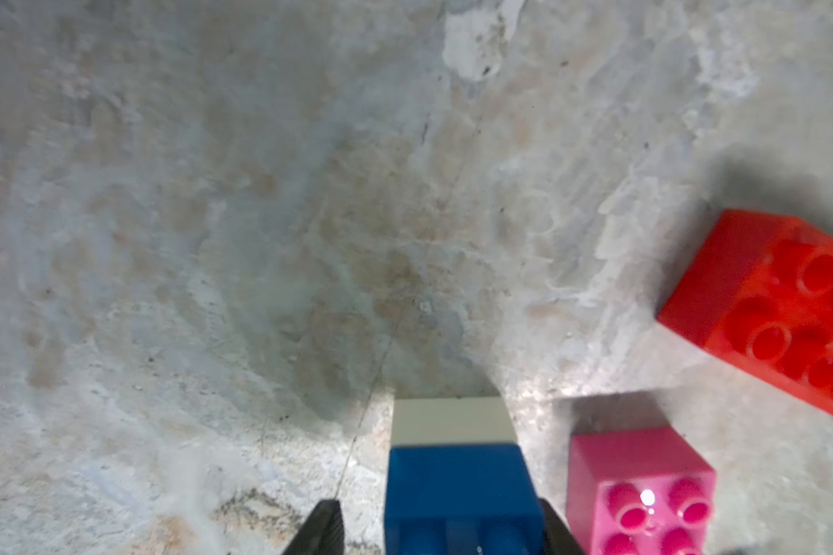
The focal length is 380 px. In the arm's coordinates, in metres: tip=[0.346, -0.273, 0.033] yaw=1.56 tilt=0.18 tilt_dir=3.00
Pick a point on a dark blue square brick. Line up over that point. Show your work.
Dark blue square brick: at (458, 502)
Spot straight below the gripper: (430, 516)
Gap right in the image ≈ 0.006 m
Gap up in the image ≈ 0.014 m
Image right, in the arm's axes = (cos(yaw), sin(yaw)) = (cos(1.56), sin(1.56)) = (0.011, 1.000)
Image up, in the arm's axes = (-sin(yaw), cos(yaw)) = (-1.000, 0.011)
Move = gap right × image right + gap up × image up = 0.006 × (0.011, 1.000) + 0.014 × (-1.000, 0.011) = (-0.014, 0.006) m
New position = tip + move = (0.346, -0.273) + (-0.014, 0.006) = (0.332, -0.267) m
Length of the move = √((-0.014)² + 0.006²) = 0.015 m
Lined up before moving (within 0.02 m)? 0.015 < 0.02, so yes
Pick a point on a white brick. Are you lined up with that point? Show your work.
White brick: at (448, 420)
Spot straight below the gripper: (430, 516)
Gap right in the image ≈ 0.006 m
Gap up in the image ≈ 0.017 m
Image right, in the arm's axes = (cos(yaw), sin(yaw)) = (cos(1.56), sin(1.56)) = (0.011, 1.000)
Image up, in the arm's axes = (-sin(yaw), cos(yaw)) = (-1.000, 0.011)
Move = gap right × image right + gap up × image up = 0.006 × (0.011, 1.000) + 0.017 × (-1.000, 0.011) = (-0.017, 0.006) m
New position = tip + move = (0.346, -0.273) + (-0.017, 0.006) = (0.329, -0.267) m
Length of the move = √((-0.017)² + 0.006²) = 0.018 m
Lined up (within 0.02 m)? 0.018 < 0.02, so yes
